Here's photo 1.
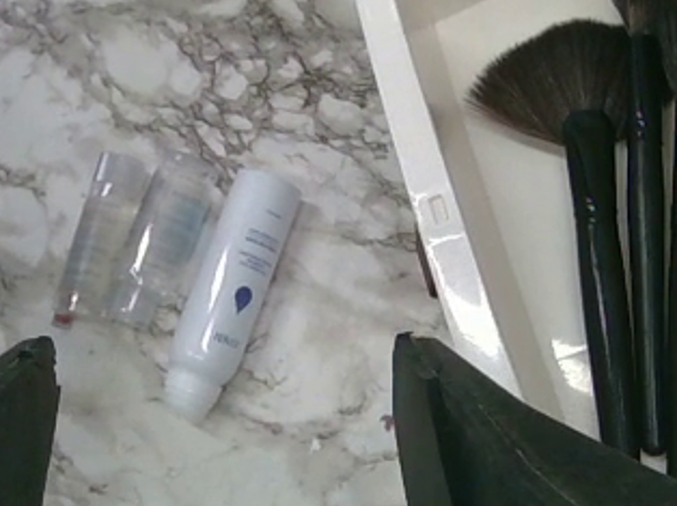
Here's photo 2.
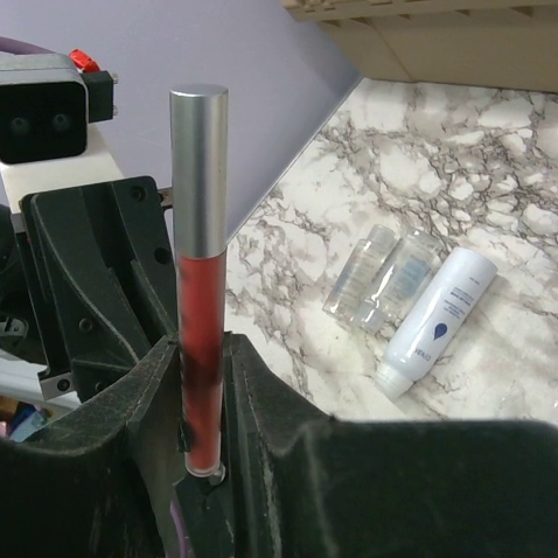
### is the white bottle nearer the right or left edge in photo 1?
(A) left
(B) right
(A) left

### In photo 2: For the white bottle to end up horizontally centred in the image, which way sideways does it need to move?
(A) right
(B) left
(B) left

